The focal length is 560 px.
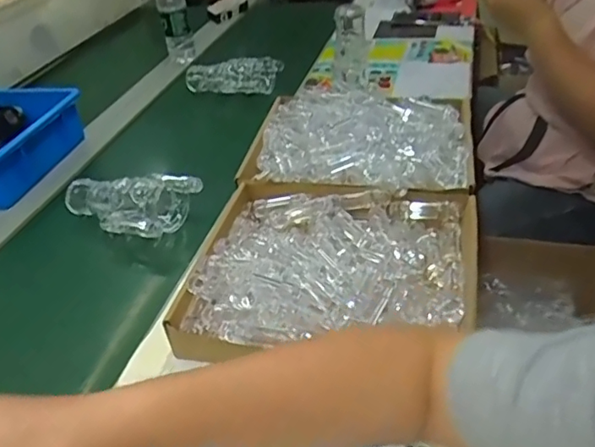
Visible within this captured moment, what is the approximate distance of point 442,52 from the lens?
128.0cm

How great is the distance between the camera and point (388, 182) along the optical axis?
724 millimetres

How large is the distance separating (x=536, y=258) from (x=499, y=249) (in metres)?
0.053

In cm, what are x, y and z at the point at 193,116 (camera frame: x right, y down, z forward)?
(-24.4, -24.9, 130.7)

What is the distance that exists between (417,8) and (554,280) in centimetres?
108.1

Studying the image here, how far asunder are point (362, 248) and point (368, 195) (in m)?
0.094

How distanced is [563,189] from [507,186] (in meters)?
0.098

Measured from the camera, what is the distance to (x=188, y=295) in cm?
60.1

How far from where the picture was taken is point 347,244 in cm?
66.7

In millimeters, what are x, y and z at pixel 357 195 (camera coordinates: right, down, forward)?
(80, -37, 740)

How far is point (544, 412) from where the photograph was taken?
0.303 meters

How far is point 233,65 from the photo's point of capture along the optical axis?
119.3 cm

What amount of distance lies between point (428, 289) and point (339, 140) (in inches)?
11.24

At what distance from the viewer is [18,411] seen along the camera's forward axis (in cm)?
29.8

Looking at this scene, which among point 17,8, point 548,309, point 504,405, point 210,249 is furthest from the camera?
point 17,8

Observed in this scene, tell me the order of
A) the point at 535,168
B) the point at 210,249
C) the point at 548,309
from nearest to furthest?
1. the point at 210,249
2. the point at 548,309
3. the point at 535,168

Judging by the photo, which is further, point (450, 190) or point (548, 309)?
point (548, 309)

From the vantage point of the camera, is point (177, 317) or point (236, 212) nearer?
point (177, 317)

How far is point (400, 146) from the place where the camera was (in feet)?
2.563

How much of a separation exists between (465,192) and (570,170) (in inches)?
12.63

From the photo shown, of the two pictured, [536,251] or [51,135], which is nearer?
[536,251]

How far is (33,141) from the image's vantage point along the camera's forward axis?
92.8cm

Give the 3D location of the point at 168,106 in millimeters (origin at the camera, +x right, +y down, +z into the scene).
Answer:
(-304, -277, 1324)
